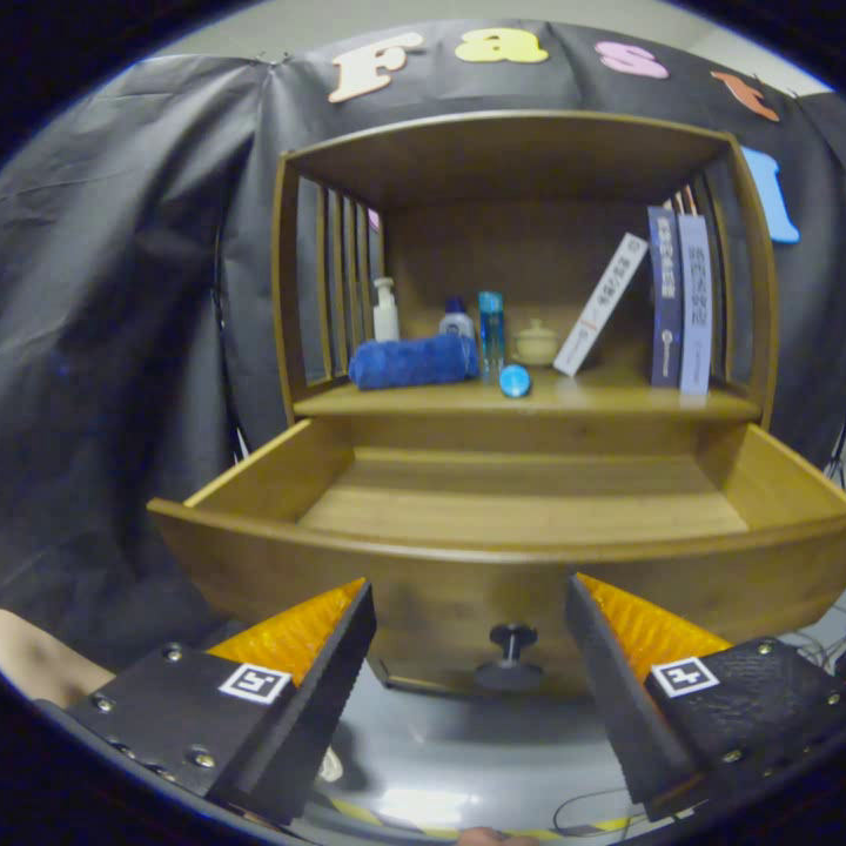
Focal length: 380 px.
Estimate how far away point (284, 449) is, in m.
0.371
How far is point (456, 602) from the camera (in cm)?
18.5
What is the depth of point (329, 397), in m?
0.448
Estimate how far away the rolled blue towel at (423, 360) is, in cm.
49.2
